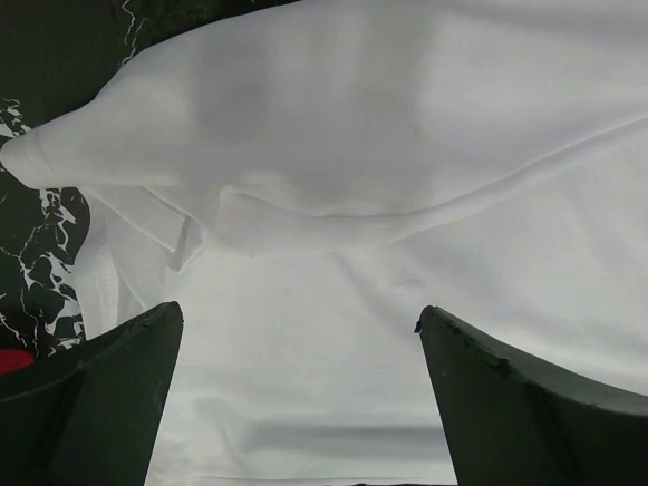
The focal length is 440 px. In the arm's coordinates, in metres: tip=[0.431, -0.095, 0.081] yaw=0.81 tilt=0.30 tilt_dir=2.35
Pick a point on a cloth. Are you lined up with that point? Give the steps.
Cloth: pixel (309, 172)
Going straight down, the gripper lands at: (302, 218)
Error right in the image ≈ 0.003 m
Error up in the image ≈ 0.023 m
Image right, in the arm's axes = (cos(yaw), sin(yaw)) = (cos(0.81), sin(0.81)) = (0.689, 0.724)
Image up, in the arm's axes = (-sin(yaw), cos(yaw)) = (-0.724, 0.689)
Move = error right × image right + error up × image up = 0.003 × (0.689, 0.724) + 0.023 × (-0.724, 0.689) = (-0.015, 0.018) m
Goal = tip + move = (0.431, -0.095) + (-0.015, 0.018) = (0.416, -0.077) m
Distance to move = √((-0.015)² + 0.018²) = 0.023 m
Lined up (within 0.02 m)? 0.023 ≥ 0.02, so no
